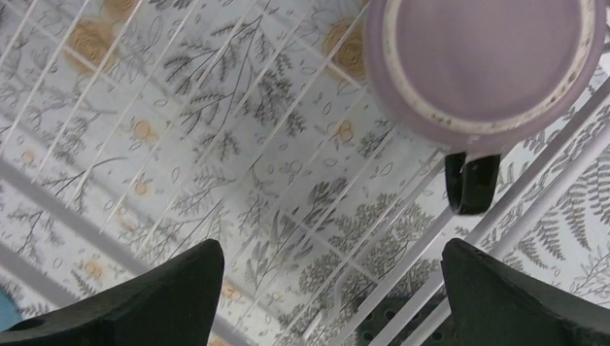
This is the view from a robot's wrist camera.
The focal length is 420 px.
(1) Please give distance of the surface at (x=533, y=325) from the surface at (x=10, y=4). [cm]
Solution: 37.2 centimeters
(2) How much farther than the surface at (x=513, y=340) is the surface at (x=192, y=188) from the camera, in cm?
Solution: 22.3 centimeters
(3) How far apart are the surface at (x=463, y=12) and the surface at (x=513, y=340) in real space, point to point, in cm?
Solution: 10.8 centimeters
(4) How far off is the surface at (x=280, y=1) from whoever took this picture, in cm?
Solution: 28.2 centimeters
